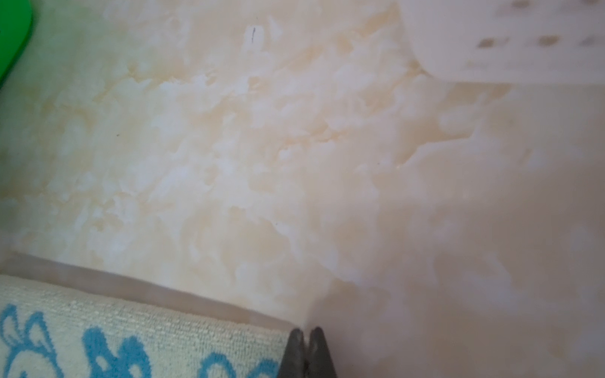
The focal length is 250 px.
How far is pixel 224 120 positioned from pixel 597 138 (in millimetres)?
139

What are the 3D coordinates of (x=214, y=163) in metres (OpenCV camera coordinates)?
(-0.042, -0.011, 0.121)

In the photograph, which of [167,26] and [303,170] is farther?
[167,26]

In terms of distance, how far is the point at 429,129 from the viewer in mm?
94

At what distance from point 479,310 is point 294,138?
8.9cm

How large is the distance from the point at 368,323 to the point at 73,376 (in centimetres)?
14.4

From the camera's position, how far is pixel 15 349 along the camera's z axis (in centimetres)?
13.2

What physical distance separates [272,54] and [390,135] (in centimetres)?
6.8

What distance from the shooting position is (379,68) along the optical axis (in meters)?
0.10

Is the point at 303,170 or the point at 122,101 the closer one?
the point at 303,170

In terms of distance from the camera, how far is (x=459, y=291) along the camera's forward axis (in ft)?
0.26

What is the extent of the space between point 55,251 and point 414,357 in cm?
19.0

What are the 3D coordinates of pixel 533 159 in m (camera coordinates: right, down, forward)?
(0.076, -0.009, 0.082)

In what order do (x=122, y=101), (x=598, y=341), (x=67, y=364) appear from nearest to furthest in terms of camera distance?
(x=598, y=341)
(x=67, y=364)
(x=122, y=101)

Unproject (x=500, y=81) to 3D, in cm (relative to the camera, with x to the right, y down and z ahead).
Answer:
(7.0, -3.5, 8.9)

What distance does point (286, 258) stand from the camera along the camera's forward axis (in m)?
0.10

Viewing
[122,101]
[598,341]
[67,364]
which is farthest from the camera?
[122,101]

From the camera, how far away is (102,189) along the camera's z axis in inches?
5.56

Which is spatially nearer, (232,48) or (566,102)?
(566,102)

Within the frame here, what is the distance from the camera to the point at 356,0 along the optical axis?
0.11 meters

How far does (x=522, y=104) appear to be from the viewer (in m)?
0.09

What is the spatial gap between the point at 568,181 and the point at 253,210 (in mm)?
110

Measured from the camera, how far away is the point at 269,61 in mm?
123
